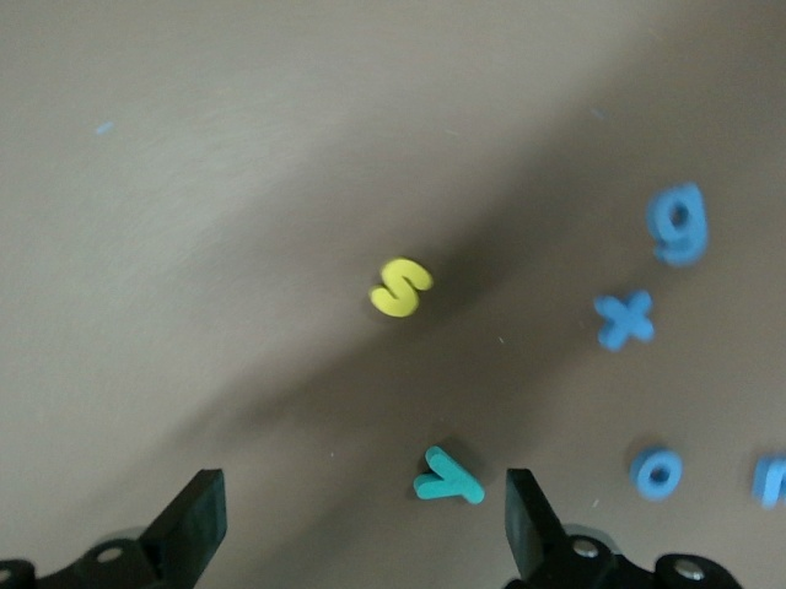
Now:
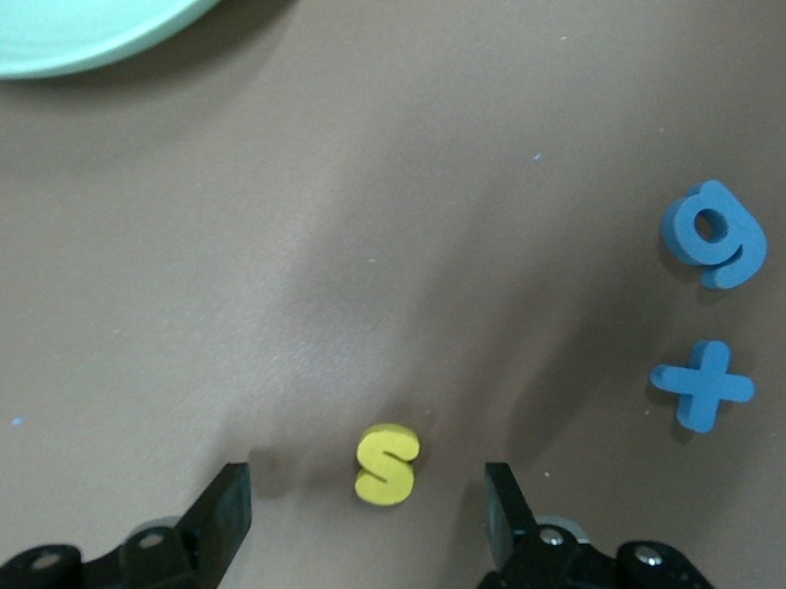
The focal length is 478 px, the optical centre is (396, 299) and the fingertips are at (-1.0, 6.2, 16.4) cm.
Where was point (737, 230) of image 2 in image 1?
[692, 224]
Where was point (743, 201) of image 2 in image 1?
[702, 208]
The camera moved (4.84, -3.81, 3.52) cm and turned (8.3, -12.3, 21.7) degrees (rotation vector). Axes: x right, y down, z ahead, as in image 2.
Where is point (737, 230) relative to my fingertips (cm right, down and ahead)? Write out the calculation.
In image 1: (692, 224)
Lens distortion: small
Corrected for the turn = (692, 224) rotated by (-8.3, 12.3, -21.7) degrees = (797, 147)
Shift in y = 147 − 230 = -83 px
Pixels from centre = 147 − 299 = -152 px
Depth = (focal length × move down − pixels from centre × move ahead) / shift = (478 × (-3.81) − (-152) × 3.52) / (-83) = (-1821.18 − (-535.04)) / (-83) = -1286.14 / (-83) = 15.5 cm
Right of the camera = (x − centre x) × depth / focal length = (737 − 396) × 15.5 / 478 = 11.1 cm
Down from the camera = (y − centre y) × depth / focal length = (230 − 299) × 15.5 / 478 = -2.2 cm
From the fingertips = (right, down, depth) − fingertips = (11.1, -2.2, 15.5) − (-1.0, 6.2, 16.4) = (12.1, -8.4, -0.9) cm
Would closing now pinch that exact spot? no
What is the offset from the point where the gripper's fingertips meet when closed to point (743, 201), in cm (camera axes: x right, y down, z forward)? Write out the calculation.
In image 1: (702, 208)
Lens distortion: small
Corrected for the turn = (702, 208) rotated by (-8.3, 12.3, -21.7) degrees = (800, 127)
Shift in y = 127 − 201 = -74 px
Pixels from centre = 127 − 299 = -172 px
Depth = (focal length × move down − pixels from centre × move ahead) / shift = (478 × (-3.81) − (-172) × 3.52) / (-74) = (-1821.18 − (-605.44)) / (-74) = -1215.74 / (-74) = 16.4 cm
Right of the camera = (x − centre x) × depth / focal length = (743 − 396) × 16.4 / 478 = 11.9 cm
Down from the camera = (y − centre y) × depth / focal length = (201 − 299) × 16.4 / 478 = -3.4 cm
From the fingertips = (right, down, depth) − fingertips = (11.9, -3.4, 16.4) − (-1.0, 6.2, 16.4) = (12.9, -9.6, 0.0) cm
Would closing now pinch that exact spot? no
